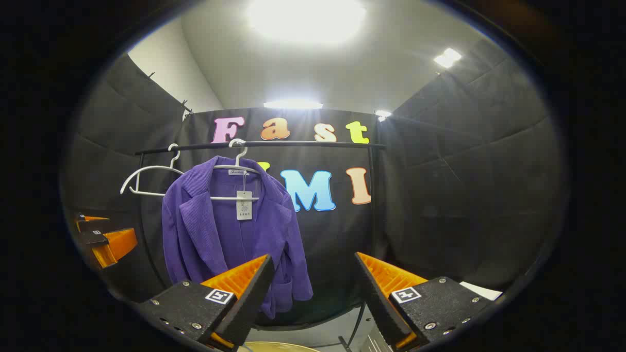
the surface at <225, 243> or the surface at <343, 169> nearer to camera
surface at <225, 243>
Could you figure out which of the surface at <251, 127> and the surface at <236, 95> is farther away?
surface at <236, 95>
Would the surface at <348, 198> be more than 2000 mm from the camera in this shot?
No.
